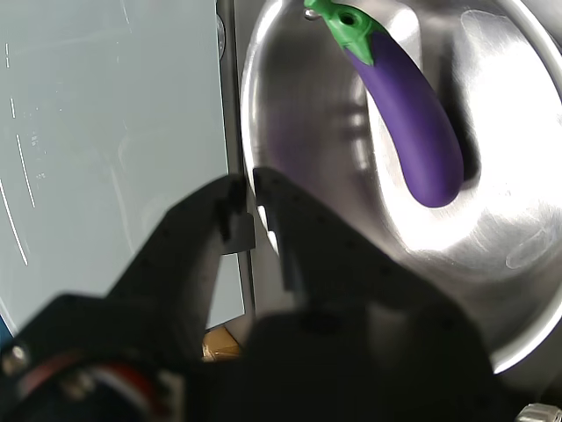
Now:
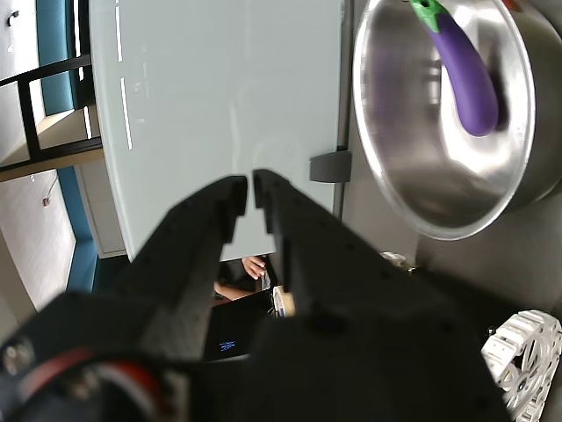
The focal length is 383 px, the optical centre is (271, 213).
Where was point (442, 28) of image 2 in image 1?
[377, 57]
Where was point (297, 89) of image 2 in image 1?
[175, 152]
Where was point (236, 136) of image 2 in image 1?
[113, 224]
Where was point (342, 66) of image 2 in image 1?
[227, 112]
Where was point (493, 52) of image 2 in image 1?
[444, 75]
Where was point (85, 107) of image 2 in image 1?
out of view
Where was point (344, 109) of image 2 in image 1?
[236, 164]
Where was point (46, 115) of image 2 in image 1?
out of view
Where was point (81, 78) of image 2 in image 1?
out of view
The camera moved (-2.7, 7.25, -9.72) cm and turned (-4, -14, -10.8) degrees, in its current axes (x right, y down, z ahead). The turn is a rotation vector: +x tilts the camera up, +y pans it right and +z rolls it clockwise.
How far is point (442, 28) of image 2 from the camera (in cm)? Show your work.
In image 1: (377, 57)
Lens distortion: too large to triangulate
Depth by eye ≈ 25.1 cm
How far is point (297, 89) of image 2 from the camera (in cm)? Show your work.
In image 1: (175, 152)
Lens distortion: too large to triangulate
Depth by eye ≈ 55.5 cm
